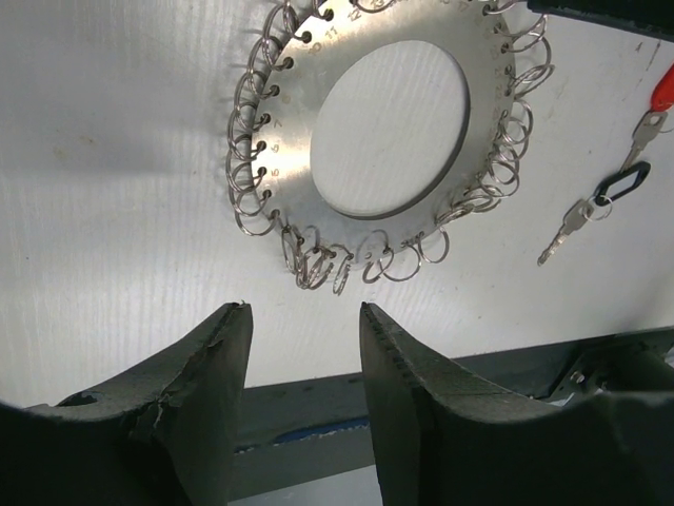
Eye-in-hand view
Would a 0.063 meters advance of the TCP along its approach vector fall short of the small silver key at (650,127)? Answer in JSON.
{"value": true}
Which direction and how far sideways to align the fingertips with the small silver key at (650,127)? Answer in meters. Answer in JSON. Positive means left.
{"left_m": -0.197}
